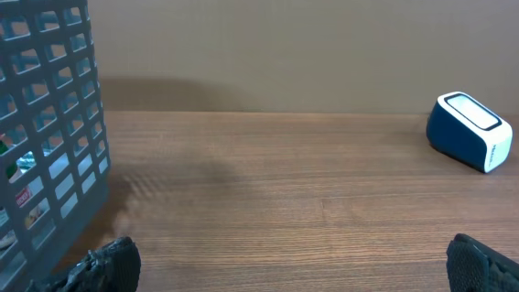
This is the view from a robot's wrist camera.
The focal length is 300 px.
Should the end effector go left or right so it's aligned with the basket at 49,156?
left

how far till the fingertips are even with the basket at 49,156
~14.4 centimetres

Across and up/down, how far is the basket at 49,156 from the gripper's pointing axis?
left: 20.2 centimetres / down: 4.2 centimetres

